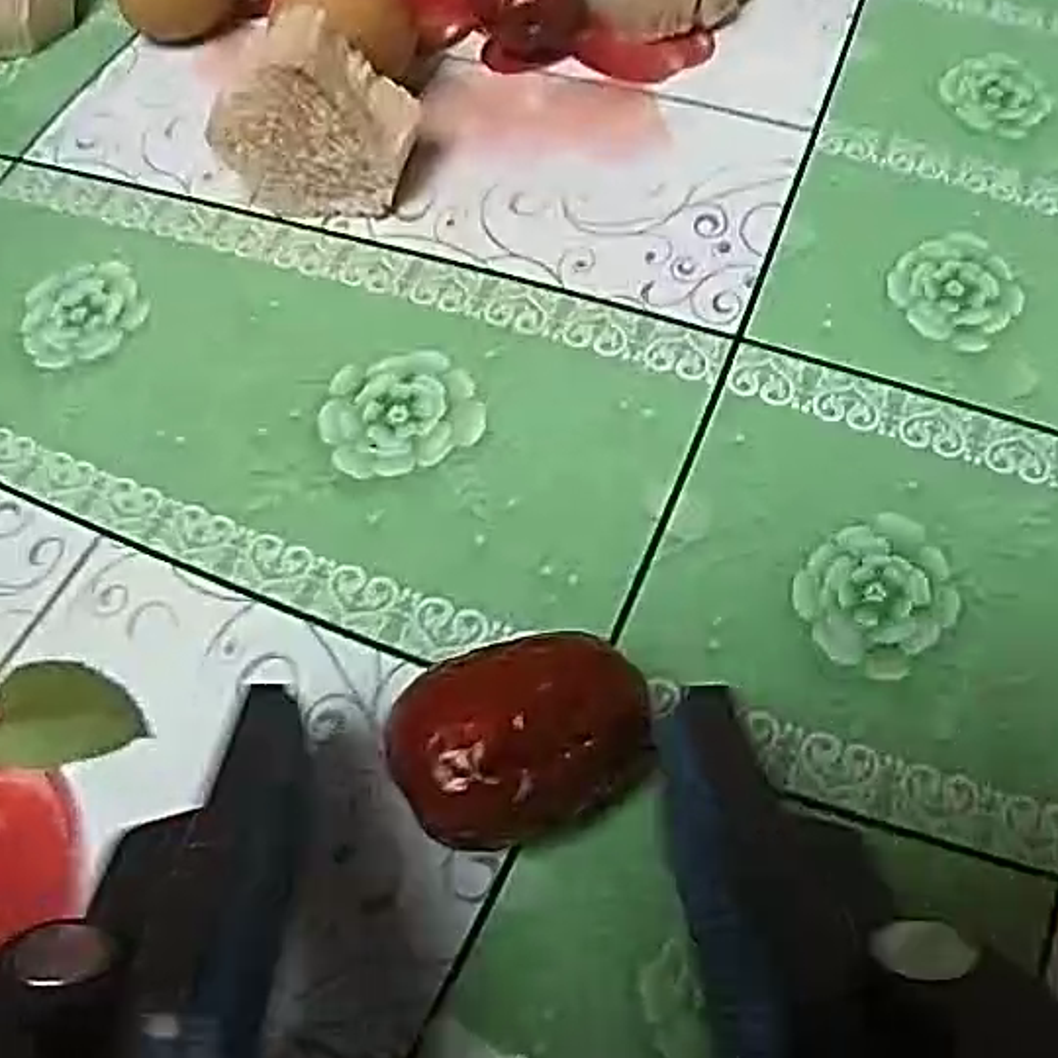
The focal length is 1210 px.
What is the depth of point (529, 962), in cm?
11.7
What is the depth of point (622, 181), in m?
0.188
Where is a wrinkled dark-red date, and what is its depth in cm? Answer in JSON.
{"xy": [520, 763], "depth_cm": 11.7}
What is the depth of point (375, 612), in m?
0.146
